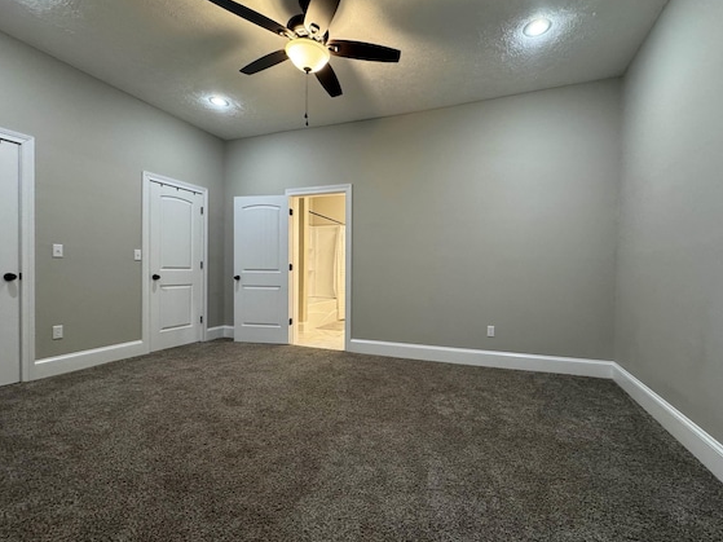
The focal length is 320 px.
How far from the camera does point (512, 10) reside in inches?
86.9

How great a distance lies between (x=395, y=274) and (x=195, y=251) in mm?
2742

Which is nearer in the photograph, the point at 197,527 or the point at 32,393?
the point at 197,527

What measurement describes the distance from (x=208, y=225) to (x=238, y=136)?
134 cm

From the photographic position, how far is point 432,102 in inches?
138

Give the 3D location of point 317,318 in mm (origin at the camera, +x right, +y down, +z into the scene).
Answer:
(-795, 908, 6082)

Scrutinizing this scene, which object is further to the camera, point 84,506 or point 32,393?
point 32,393

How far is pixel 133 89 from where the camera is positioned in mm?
3609

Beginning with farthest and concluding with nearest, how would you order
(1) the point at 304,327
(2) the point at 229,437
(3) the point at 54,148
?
(1) the point at 304,327 → (3) the point at 54,148 → (2) the point at 229,437

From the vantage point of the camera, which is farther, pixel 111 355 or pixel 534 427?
pixel 111 355

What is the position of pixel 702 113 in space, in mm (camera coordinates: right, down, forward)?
(1937, -891, 1695)

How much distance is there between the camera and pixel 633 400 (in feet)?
7.92

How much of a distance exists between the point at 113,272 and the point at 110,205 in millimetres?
711

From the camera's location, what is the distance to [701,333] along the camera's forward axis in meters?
1.66

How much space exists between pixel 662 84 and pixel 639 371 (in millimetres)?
2138

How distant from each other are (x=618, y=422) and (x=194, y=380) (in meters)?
3.40

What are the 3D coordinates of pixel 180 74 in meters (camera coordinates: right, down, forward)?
(-1.73, -1.90, 3.25)

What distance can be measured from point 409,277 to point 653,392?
93.2 inches

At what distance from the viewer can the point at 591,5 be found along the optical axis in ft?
6.96

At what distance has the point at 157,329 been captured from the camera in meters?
4.03

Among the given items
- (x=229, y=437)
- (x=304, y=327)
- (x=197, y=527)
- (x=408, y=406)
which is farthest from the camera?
(x=304, y=327)

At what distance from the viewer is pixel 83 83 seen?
3348 millimetres

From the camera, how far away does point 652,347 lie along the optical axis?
221cm
